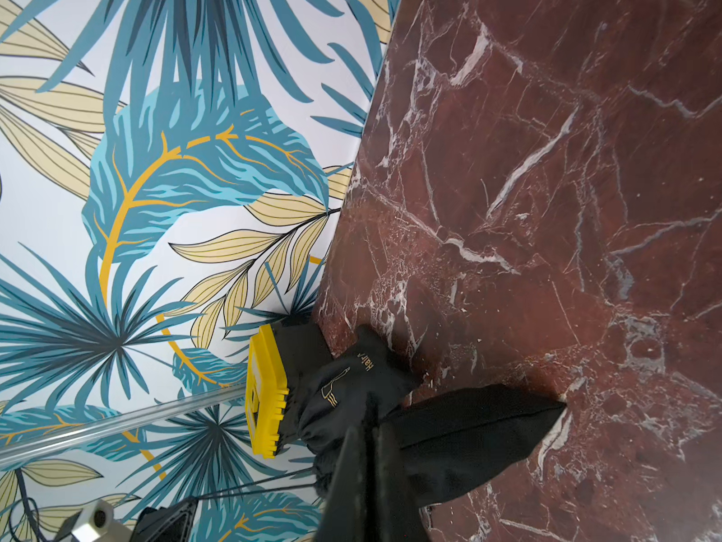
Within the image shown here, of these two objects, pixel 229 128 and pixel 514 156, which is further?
pixel 229 128

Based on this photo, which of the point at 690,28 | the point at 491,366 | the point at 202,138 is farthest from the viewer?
the point at 202,138

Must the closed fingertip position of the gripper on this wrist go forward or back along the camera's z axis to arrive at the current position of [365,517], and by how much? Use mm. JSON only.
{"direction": "back", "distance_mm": 28}

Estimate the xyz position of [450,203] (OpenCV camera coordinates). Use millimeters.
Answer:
(122, -86, 411)

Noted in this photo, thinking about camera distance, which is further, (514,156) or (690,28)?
(514,156)

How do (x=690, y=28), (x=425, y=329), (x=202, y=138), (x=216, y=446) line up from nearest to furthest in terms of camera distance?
(x=690, y=28) < (x=425, y=329) < (x=202, y=138) < (x=216, y=446)

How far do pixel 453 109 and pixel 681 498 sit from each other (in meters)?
0.417

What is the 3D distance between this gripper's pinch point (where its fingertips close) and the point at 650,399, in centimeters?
28.3

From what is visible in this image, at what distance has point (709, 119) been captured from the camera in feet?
0.669

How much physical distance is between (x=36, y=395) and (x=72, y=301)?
303mm

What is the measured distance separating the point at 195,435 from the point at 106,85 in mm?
879

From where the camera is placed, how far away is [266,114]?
0.535m

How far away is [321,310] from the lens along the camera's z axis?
844 mm

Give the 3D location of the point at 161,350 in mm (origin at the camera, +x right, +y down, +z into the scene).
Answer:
(-516, 191, 801)

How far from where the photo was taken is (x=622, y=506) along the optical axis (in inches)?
10.56

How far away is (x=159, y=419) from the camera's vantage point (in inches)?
36.76

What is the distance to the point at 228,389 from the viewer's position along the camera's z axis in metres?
1.028

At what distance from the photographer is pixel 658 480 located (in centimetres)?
24.6

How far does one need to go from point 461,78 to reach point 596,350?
325mm

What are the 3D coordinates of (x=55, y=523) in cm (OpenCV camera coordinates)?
(-71.0, 54.7, 73.0)

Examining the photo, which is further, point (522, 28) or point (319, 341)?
point (319, 341)

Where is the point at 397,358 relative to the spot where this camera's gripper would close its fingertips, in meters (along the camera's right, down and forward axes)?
(0.061, 0.091, 0.432)

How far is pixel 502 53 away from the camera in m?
0.329

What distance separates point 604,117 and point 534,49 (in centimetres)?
10.3

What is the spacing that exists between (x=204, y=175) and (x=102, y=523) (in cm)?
49.4

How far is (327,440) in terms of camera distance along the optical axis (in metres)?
0.495

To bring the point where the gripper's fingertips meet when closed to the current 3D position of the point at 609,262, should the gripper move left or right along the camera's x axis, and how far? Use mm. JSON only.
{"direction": "right", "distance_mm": 215}
